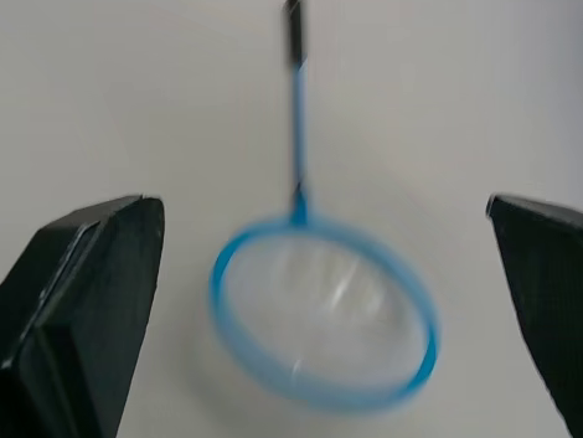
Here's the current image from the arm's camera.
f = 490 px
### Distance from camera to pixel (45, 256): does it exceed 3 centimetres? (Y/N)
Y

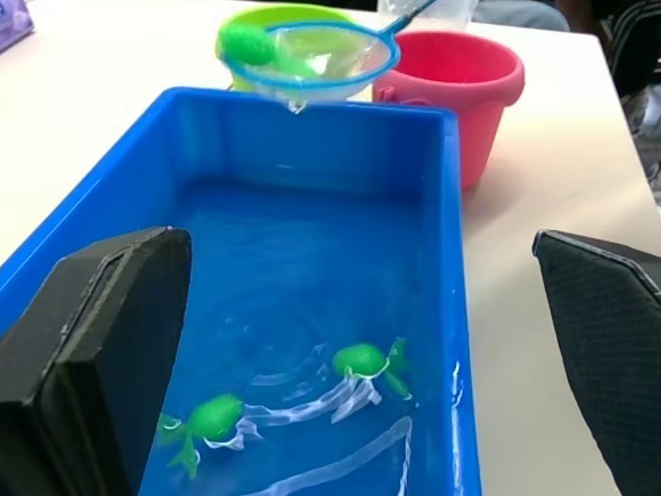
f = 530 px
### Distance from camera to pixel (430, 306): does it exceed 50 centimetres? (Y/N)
N

